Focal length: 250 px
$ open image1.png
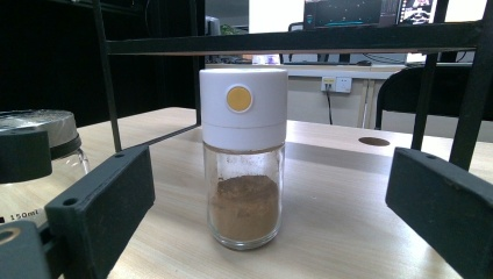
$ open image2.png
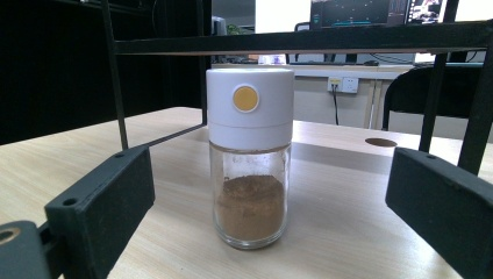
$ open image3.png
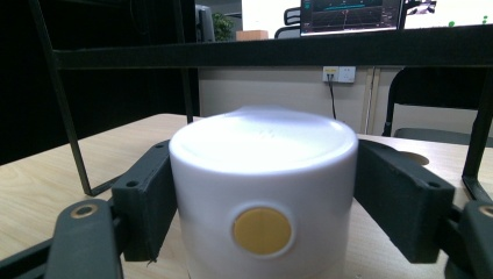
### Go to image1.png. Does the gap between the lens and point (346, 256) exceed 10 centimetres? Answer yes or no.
Yes

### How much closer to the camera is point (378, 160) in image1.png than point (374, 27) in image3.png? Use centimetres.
127.7 centimetres

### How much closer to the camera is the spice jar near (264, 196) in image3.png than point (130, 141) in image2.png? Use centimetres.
40.1 centimetres

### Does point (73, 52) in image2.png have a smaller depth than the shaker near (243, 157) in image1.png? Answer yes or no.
No

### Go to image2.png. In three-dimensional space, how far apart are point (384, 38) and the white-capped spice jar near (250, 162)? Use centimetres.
14.2 centimetres

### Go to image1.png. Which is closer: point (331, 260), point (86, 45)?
Point (331, 260)

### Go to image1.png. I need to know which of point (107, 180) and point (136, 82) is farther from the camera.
Point (136, 82)

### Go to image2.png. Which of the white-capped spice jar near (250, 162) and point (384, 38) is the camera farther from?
Point (384, 38)

